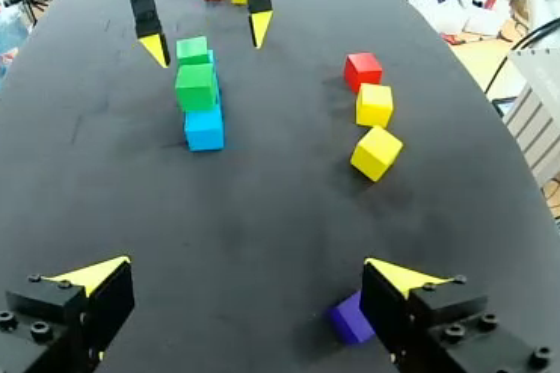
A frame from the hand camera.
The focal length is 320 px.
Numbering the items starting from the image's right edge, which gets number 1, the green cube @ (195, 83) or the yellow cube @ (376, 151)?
the yellow cube

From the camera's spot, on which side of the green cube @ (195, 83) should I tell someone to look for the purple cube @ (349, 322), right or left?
right

